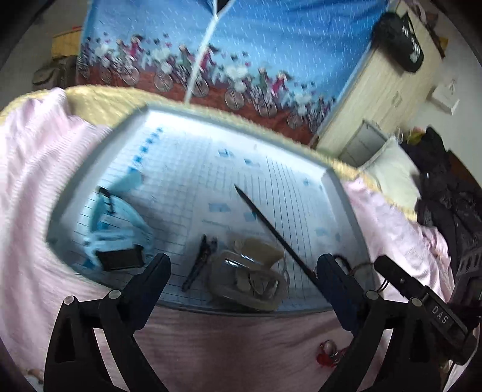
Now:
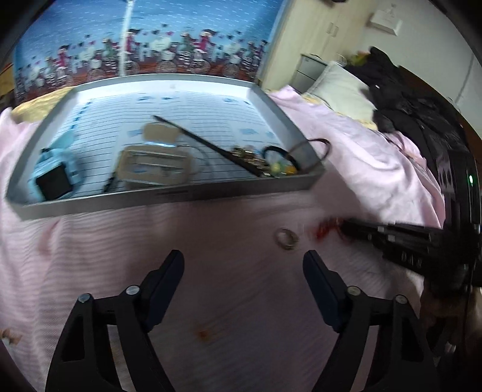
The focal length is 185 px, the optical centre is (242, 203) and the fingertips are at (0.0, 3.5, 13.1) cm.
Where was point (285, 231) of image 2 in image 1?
[331, 343]
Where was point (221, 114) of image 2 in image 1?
[300, 202]
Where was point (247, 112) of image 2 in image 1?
[321, 203]
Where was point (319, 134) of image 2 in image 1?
[378, 247]
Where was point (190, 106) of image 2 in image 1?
[271, 182]
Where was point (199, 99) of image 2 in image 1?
[280, 175]
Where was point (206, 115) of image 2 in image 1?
[288, 201]
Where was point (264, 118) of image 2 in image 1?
[335, 214]
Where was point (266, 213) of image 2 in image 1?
[324, 328]
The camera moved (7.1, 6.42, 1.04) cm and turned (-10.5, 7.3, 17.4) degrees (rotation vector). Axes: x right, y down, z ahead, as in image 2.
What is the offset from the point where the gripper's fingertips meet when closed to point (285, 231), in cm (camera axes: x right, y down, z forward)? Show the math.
Match in image 1: (331, 343)
Lens distortion: too large to triangulate
Depth ~ 15.4 cm
Right of the camera = (x - centre x) * depth / focal length = (285 - 242) * 15.4 / 185 = 3.6 cm
Down from the camera = (y - centre y) * depth / focal length = (231 - 203) * 15.4 / 185 = 2.3 cm
Offset = (right, down, depth) - fingertips = (3.6, 2.3, 15.4) - (0.0, 3.5, 13.1) = (3.6, -1.2, 2.3) cm
Between the fingers? no
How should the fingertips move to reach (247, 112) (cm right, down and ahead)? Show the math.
Match in image 1: (321, 203)
Lens distortion: too large to triangulate
Depth ~ 28.1 cm
Right of the camera ~ 0.9 cm
Down from the camera ~ -15.0 cm
Offset = (right, down, depth) - fingertips = (0.9, -15.0, 28.1) - (0.0, 3.5, 13.1) = (0.9, -18.5, 15.0) cm
Between the fingers? no
